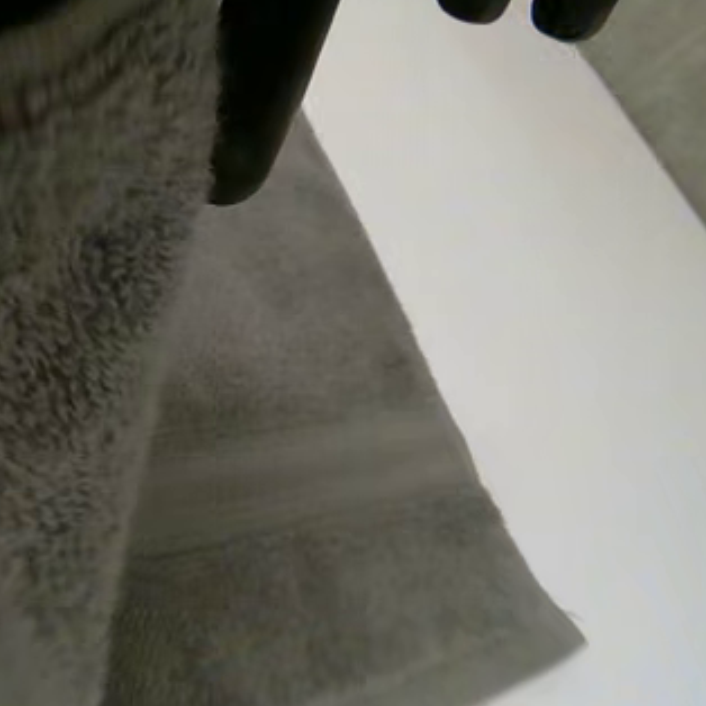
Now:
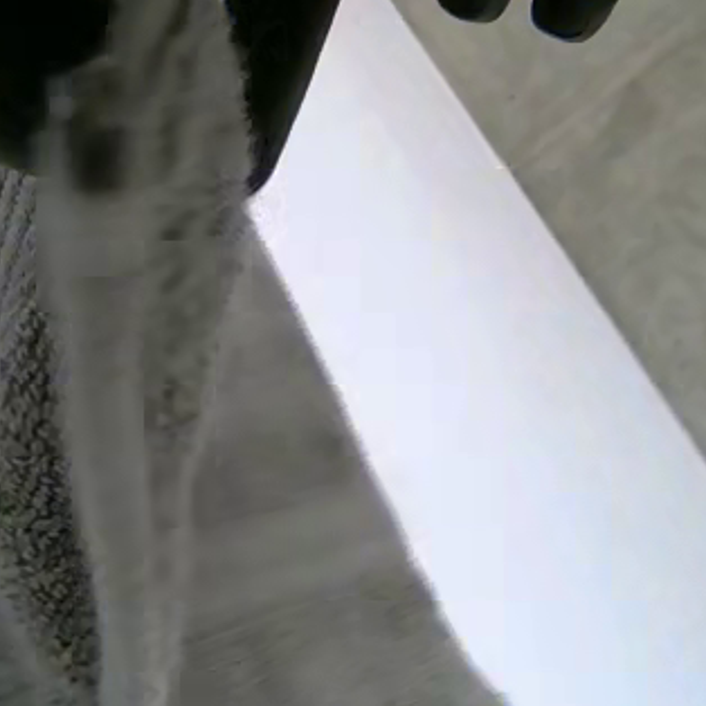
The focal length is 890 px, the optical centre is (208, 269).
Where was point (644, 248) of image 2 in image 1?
out of view
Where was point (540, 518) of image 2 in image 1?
[630, 446]
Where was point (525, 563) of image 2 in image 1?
[610, 489]
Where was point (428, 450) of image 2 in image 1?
[508, 374]
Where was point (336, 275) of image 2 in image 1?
[415, 200]
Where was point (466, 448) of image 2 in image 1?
[550, 374]
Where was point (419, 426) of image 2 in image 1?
[499, 350]
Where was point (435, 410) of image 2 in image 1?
[517, 335]
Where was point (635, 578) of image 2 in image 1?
out of view
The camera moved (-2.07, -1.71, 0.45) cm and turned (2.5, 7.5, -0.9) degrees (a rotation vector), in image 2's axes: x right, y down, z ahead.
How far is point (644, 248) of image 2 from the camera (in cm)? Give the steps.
Same point in image 1: out of view, so can't triangulate
Estimated depth: about 67.4 cm
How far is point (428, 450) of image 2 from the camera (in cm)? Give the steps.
Same point in image 1: (508, 374)
Lens distortion: small
With the camera's turn undone = (508, 374) rotated by (-2.5, -7.5, 0.9) degrees = (383, 413)
Shift in x = 383 - 428 = -45 px
Pixels from centre = 383 - 208 = 175 px
Depth = (focal length * move right - pixels from centre * move ahead) / shift = (890 * (-2.07) - 175 * 0.45) / (-45) = (-1842.3 - 78.75) / (-45) = -1921.05 / (-45) = 42.7 cm
